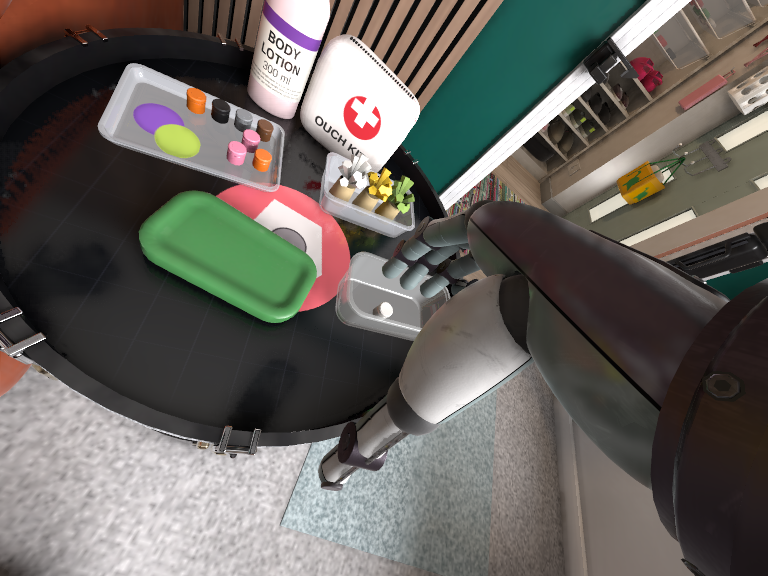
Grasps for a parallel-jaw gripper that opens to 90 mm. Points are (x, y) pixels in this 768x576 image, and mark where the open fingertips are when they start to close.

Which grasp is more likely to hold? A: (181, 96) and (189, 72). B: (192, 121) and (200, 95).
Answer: B

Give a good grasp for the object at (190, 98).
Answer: [[176, 111], [208, 100]]

